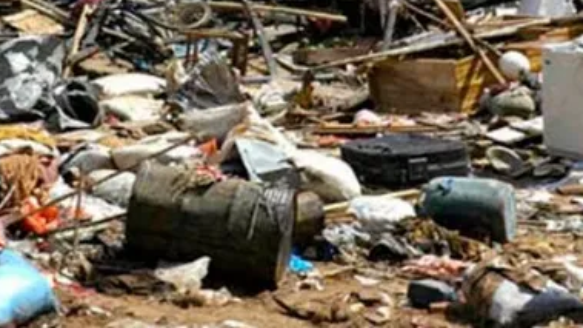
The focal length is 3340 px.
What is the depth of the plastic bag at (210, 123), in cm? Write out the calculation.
Edges: (180, 125), (248, 114)
Real span ≈ 39.0 cm
Apparent span = √((248 - 180)² + (125 - 114)²) = 69 px
Distance from the camera = focal length · real span / apparent span = 3340 · 39.0 / 69 = 1887.8 cm
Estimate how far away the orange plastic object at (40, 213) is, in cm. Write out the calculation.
Edges: (20, 212), (61, 212)
Real span ≈ 19.1 cm
Apparent span = 61 - 20 = 41 px
Distance from the camera = focal length · real span / apparent span = 3340 · 19.1 / 41 = 1556.0 cm
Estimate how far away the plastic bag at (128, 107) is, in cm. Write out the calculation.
Edges: (101, 105), (164, 107)
Real span ≈ 38.2 cm
Apparent span = √((164 - 101)² + (107 - 105)²) = 63 px
Distance from the camera = focal length · real span / apparent span = 3340 · 38.2 / 63 = 2025.2 cm
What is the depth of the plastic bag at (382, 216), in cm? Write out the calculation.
Edges: (349, 212), (415, 210)
Real span ≈ 31.5 cm
Apparent span = √((415 - 349)² + (212 - 210)²) = 66 px
Distance from the camera = focal length · real span / apparent span = 3340 · 31.5 / 66 = 1594.1 cm
